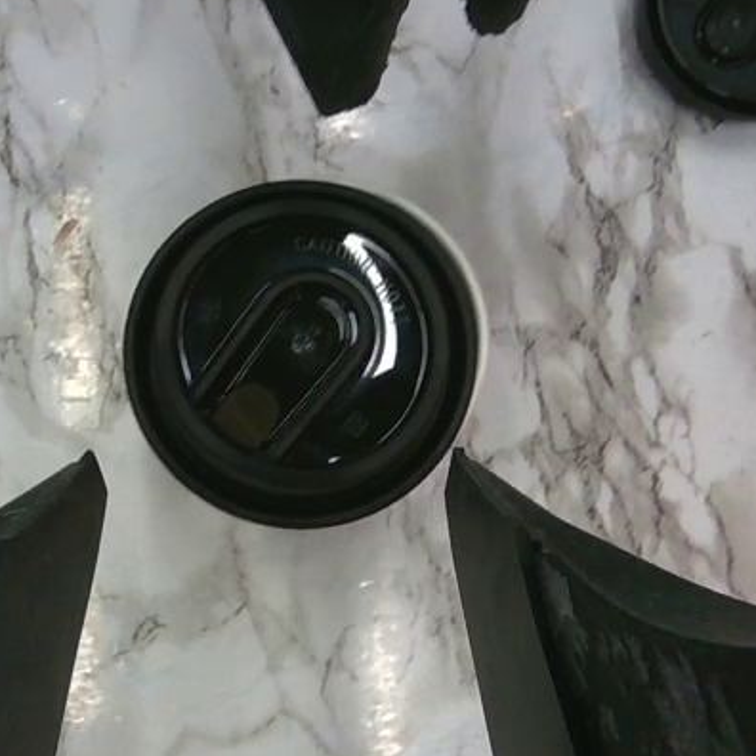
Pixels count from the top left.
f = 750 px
Does the black lid located at (300, 336) have a width larger than 4 centimeters?
A: No
B: Yes
Answer: B
What's the camera depth reading for the black lid located at (300, 336)?
A: 73.7 centimeters
B: 36.6 centimeters
C: 18.2 centimeters
Answer: C
